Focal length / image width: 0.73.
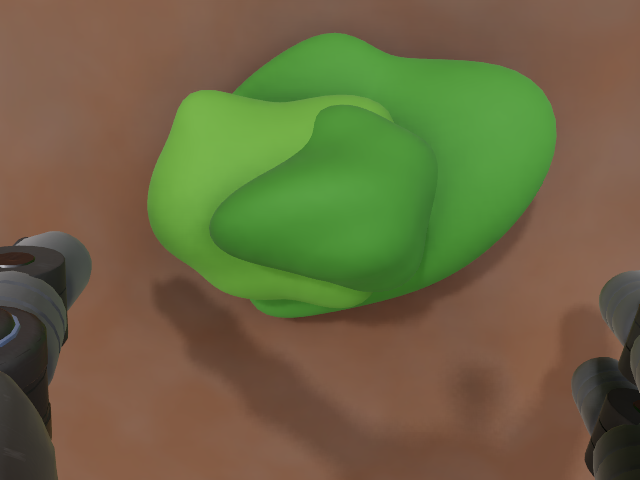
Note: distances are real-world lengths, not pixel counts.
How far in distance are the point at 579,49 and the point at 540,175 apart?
67 millimetres

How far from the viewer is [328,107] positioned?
13.9cm

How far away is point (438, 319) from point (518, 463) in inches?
3.53

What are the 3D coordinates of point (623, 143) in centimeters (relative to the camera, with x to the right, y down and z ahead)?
(12.1, -3.8, 18.8)

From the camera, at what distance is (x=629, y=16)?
0.175 meters

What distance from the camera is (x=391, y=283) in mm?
143

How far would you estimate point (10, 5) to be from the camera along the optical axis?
18.8cm

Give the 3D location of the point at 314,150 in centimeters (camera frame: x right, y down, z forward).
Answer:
(-0.1, -2.3, 12.4)

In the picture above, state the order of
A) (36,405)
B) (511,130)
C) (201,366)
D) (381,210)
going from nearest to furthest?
(36,405) → (381,210) → (511,130) → (201,366)

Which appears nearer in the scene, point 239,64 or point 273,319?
point 239,64

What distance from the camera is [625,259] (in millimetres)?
202

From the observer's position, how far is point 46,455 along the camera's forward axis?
0.239ft

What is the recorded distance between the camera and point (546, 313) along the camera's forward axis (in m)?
0.212

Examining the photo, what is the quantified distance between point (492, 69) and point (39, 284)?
0.459ft

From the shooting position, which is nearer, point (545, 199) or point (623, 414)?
point (623, 414)

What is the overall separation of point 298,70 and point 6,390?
12.4 cm

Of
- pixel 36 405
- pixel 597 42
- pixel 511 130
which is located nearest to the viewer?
pixel 36 405

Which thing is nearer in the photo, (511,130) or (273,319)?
(511,130)

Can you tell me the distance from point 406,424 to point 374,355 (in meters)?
0.041

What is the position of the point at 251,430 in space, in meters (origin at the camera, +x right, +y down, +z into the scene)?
(-0.035, 0.097, 0.241)

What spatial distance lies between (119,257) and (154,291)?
22 mm

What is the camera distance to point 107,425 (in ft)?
0.806

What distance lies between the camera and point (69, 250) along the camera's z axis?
0.144 m
